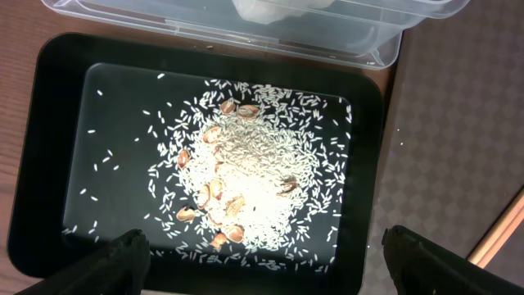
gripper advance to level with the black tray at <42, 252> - 8.4 cm
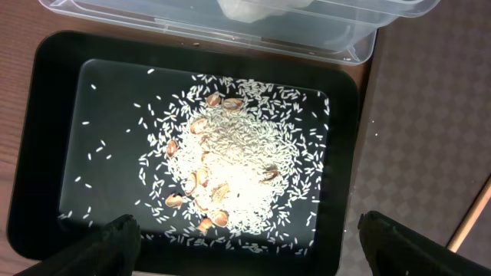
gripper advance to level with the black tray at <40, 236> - 8.4 cm
